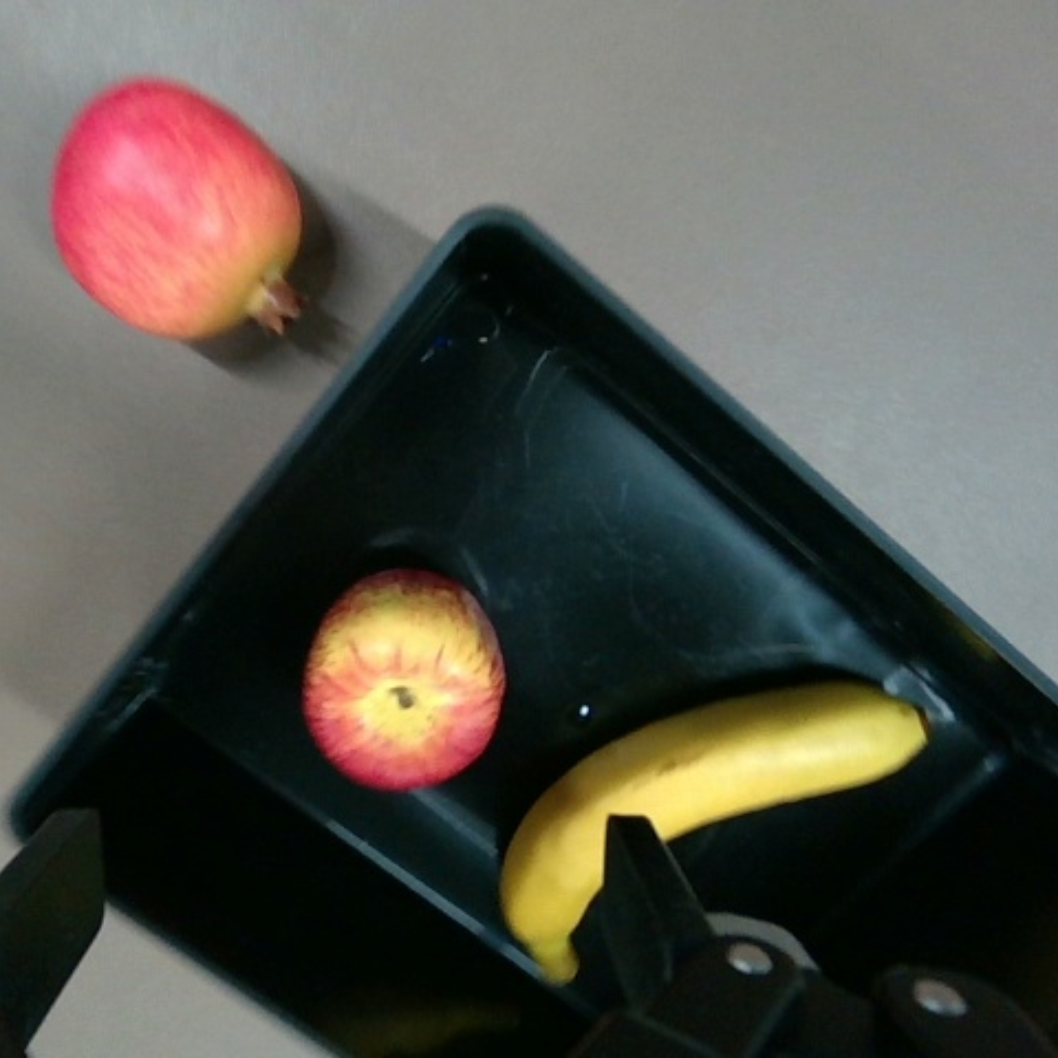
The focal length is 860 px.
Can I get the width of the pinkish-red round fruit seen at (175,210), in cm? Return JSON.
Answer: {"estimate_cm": 7.5}
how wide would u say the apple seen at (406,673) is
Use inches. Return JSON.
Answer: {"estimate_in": 2.7}
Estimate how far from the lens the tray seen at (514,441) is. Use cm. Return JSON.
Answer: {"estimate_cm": 32.8}
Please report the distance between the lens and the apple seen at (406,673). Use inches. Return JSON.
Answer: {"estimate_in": 11.2}
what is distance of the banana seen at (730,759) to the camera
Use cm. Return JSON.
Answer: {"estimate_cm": 31.8}
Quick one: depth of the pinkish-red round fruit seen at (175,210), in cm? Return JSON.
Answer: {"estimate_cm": 24.6}
